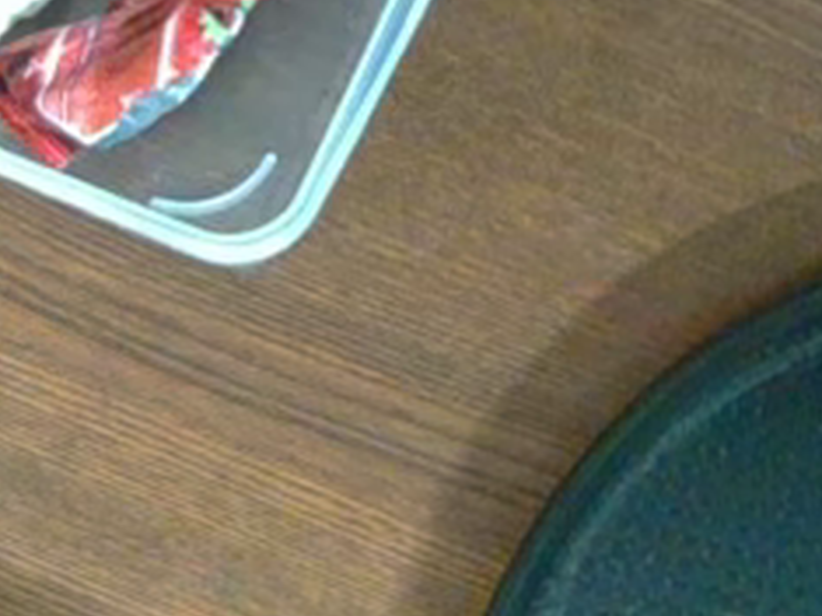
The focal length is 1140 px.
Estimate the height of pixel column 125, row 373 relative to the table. 0.0 cm
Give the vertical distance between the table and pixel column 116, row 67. 3.6 cm
